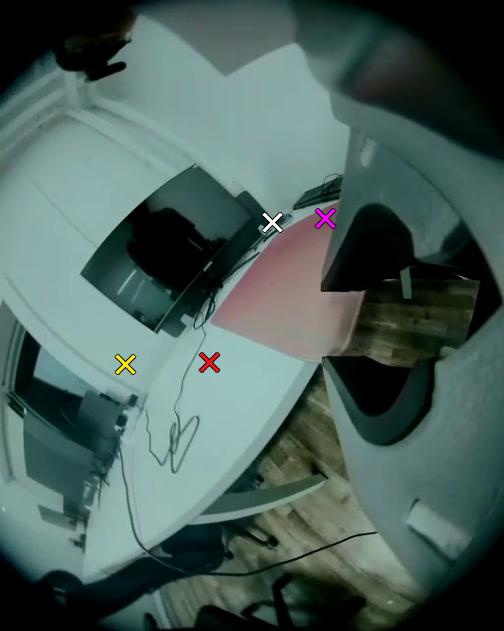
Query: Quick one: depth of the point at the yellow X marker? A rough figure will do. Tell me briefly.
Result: Somewhere near 59 centimetres.
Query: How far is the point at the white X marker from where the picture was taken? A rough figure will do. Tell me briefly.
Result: Maybe 77 centimetres.
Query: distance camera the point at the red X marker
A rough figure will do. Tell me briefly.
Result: Roughly 29 centimetres.
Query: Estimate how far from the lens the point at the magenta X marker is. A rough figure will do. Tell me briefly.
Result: Estimated at 31 centimetres.
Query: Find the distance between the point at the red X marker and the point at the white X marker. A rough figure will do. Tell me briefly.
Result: 83 centimetres or so.
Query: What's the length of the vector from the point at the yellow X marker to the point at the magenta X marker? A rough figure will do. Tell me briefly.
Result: approx 98 centimetres
